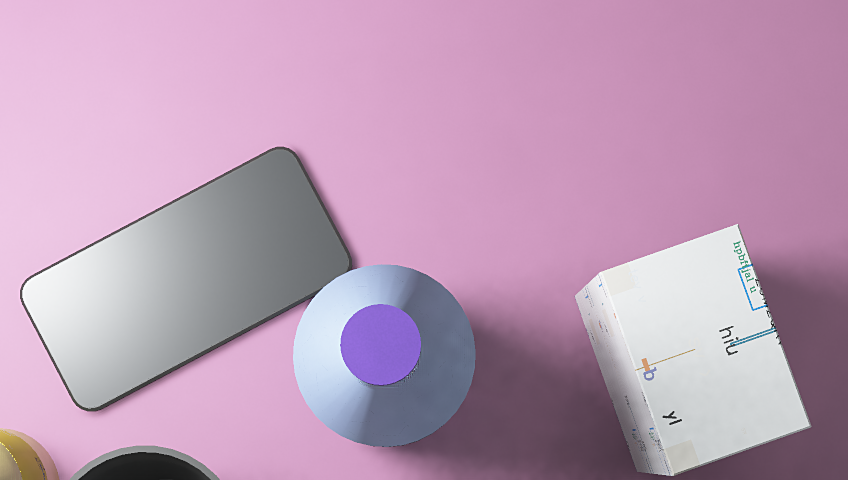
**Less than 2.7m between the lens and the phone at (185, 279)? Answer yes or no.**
Yes

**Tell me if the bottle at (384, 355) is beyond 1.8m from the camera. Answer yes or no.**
No

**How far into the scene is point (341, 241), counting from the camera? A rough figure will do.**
1.2m

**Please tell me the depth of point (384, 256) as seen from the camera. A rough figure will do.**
1.2m

